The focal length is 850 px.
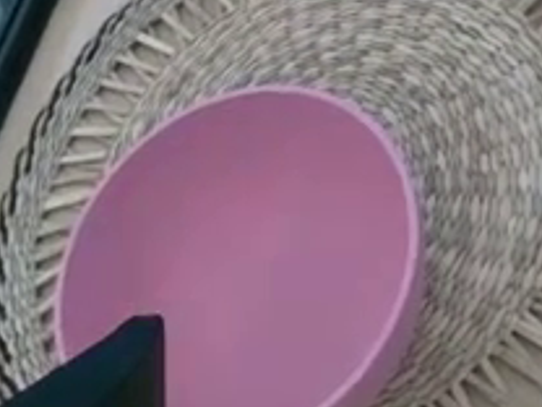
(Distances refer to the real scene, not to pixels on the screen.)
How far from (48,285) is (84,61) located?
14.5cm

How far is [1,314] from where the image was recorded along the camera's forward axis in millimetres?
448

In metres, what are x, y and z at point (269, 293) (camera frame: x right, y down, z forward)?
(0.000, 0.039, 0.373)

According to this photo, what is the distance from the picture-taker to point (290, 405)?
1.124 ft

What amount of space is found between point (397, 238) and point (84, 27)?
299mm

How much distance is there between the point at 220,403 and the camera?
0.343 metres

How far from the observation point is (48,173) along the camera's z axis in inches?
19.13

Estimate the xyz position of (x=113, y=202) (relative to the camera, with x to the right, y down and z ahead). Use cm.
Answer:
(-6.7, -0.1, 36.1)

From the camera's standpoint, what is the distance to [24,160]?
19.50 inches

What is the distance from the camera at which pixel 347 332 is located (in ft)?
1.173

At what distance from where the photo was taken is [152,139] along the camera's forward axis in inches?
14.11

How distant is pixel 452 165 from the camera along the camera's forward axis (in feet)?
1.231

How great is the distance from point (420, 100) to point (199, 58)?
140 mm

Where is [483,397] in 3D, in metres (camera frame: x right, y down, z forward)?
(0.082, 0.074, 0.324)

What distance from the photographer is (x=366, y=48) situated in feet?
1.403

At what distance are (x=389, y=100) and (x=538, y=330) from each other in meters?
0.136

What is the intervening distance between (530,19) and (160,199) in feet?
0.632

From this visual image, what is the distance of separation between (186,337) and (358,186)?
3.98 inches
